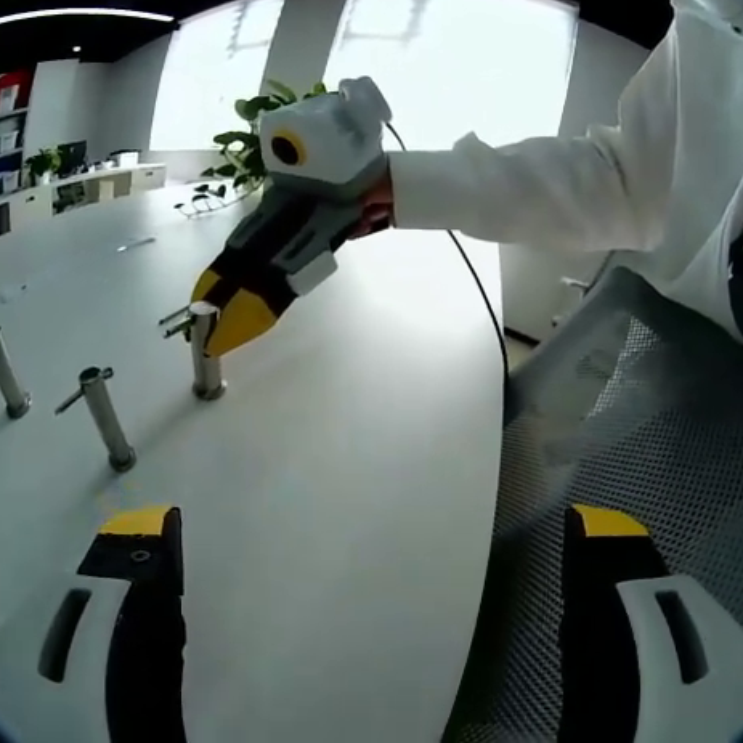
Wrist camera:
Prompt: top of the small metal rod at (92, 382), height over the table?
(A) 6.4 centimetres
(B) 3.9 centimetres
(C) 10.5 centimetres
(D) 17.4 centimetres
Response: A

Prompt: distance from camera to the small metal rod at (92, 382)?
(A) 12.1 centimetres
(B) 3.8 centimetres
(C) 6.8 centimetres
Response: A

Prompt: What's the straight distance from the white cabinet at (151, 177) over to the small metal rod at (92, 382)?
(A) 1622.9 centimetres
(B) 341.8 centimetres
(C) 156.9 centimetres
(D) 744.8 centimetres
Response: B

